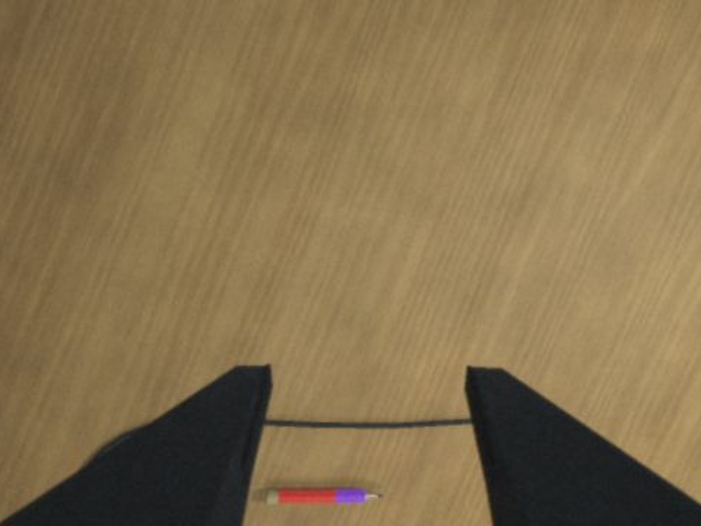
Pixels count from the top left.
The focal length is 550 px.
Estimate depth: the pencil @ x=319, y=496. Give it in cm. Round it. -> 42 centimeters
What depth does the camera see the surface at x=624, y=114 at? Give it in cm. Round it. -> 43 centimeters
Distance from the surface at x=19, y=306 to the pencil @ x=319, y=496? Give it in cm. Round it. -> 25 centimeters
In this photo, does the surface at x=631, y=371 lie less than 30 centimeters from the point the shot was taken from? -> no
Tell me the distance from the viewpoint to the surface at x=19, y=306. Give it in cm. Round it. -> 38 centimeters
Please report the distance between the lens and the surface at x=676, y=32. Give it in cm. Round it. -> 42 centimeters
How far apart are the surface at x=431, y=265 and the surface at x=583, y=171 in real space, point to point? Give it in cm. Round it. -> 14 centimeters
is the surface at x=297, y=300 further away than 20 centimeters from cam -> yes
